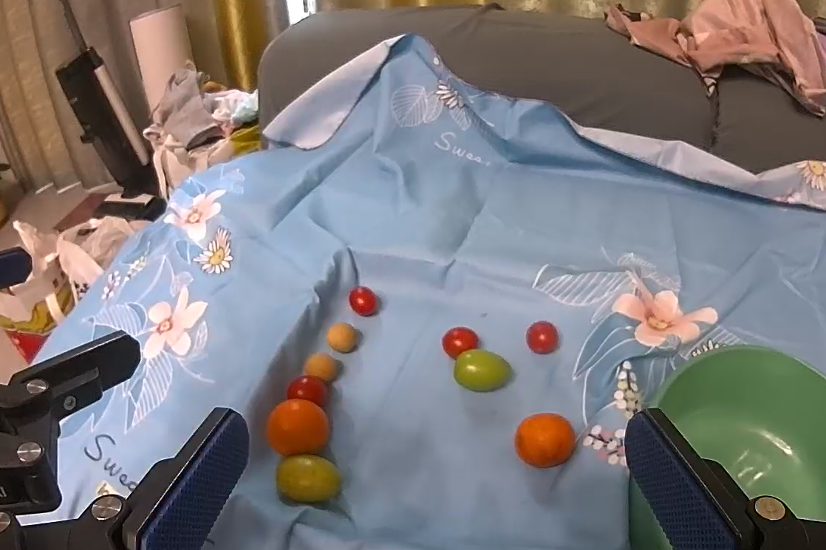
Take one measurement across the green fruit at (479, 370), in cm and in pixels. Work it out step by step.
True span ≈ 4.5 cm
Endpoints: (454, 365), (510, 376)
Span in the image = √((510 − 454)² + (376 − 365)²) = 57 px
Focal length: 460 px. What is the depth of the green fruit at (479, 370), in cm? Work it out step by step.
Depth = focal length × true span / span in the image = 460 × 4.5 / 57 = 36.3 cm
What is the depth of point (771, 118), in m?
0.517
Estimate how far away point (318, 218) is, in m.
0.531
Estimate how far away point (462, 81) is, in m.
0.575
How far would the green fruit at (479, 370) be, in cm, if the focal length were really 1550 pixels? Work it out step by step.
Depth = focal length × true span / span in the image = 1550 × 4.5 / 57 = 122.4 cm
